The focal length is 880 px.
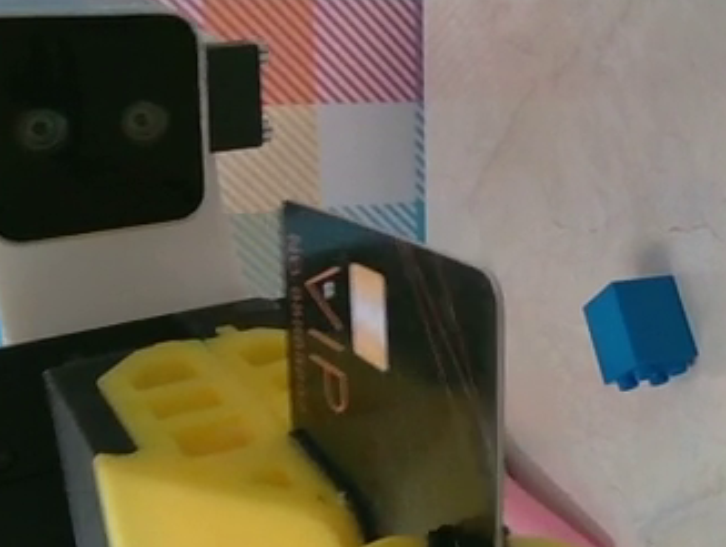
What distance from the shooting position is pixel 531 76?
19.68 inches

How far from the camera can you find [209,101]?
178 mm

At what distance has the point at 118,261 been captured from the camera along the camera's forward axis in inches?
7.02

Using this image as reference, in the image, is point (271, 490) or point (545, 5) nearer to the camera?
point (271, 490)

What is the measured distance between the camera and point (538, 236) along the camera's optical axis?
512mm

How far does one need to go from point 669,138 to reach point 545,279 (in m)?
0.151

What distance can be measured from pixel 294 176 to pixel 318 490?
0.640 meters

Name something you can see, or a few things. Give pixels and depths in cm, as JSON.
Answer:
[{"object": "black card", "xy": [398, 383], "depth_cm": 9.4}]

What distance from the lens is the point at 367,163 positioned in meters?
0.753

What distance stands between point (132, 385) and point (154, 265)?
1.69 inches

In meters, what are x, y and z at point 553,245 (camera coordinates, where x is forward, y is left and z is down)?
(0.493, -0.110, -0.016)

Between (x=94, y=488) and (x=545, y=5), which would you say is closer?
(x=94, y=488)

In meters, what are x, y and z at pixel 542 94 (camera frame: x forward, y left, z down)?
(0.489, -0.103, -0.102)

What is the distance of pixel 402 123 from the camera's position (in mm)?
753

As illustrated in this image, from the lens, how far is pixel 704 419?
0.368 m

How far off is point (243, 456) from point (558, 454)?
1.378ft

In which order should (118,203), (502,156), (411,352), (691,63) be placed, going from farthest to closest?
(502,156) > (691,63) > (118,203) > (411,352)

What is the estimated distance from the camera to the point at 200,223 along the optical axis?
0.183 m
